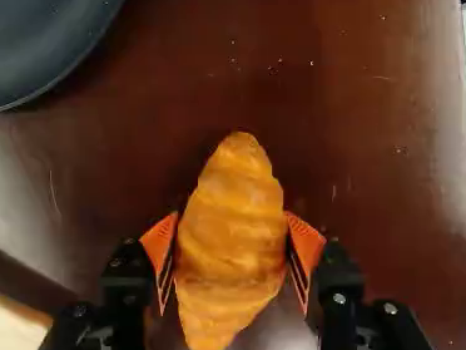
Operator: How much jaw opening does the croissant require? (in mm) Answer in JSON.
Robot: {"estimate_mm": 58}
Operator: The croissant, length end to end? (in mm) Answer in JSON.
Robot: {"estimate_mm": 131}
